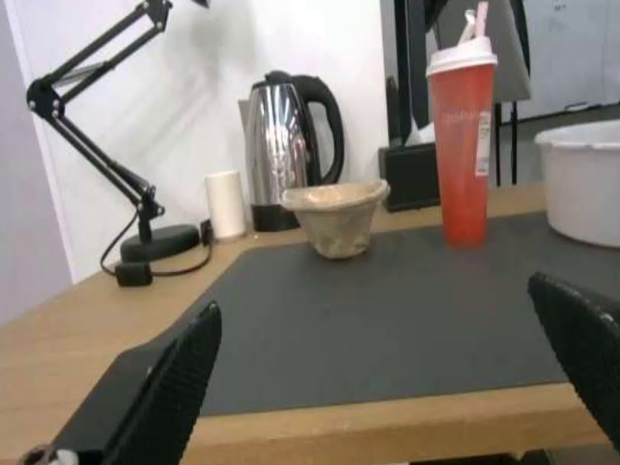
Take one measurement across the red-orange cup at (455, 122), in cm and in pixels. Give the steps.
Real size ≈ 7.1 cm
Opposite edges: (433, 121), (491, 124)
Size in the image = √((491 - 433)² + (124 - 121)²) = 58 px
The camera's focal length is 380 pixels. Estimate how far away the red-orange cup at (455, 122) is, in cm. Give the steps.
Depth = focal length · real size / size in the image = 380 · 7.1 / 58 = 46.5 cm
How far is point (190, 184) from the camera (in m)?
0.910
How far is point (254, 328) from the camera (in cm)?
35.7
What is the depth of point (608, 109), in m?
2.695
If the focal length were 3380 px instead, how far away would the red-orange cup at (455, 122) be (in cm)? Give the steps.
Depth = focal length · real size / size in the image = 3380 · 7.1 / 58 = 413.8 cm
